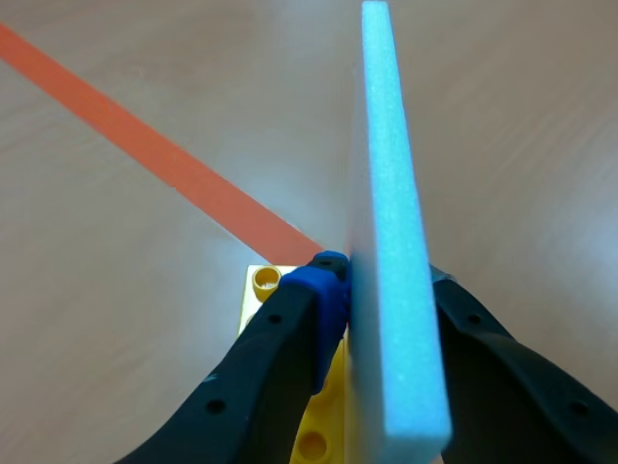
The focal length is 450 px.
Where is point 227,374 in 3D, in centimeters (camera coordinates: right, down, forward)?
(-1.3, 2.3, 7.4)

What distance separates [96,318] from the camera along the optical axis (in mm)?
169

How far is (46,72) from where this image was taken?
256mm

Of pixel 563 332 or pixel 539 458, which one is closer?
pixel 539 458

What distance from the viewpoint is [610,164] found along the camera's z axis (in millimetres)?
209

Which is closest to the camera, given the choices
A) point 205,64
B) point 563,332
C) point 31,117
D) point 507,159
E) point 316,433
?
point 316,433

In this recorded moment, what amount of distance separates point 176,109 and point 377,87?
0.17m

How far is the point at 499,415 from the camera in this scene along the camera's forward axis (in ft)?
0.24

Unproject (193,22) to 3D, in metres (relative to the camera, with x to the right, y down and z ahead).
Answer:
(-0.071, -0.129, 0.282)

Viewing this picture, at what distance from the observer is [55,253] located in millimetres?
186

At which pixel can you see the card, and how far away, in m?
[396,254], 0.070 m

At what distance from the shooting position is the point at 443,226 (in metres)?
0.19

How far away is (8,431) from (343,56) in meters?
0.23

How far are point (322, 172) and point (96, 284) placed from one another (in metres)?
0.11

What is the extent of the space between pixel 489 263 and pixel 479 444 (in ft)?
0.37

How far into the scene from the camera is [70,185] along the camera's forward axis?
207 millimetres

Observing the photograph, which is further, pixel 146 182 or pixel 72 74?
pixel 72 74

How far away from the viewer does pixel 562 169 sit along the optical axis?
20.8 cm
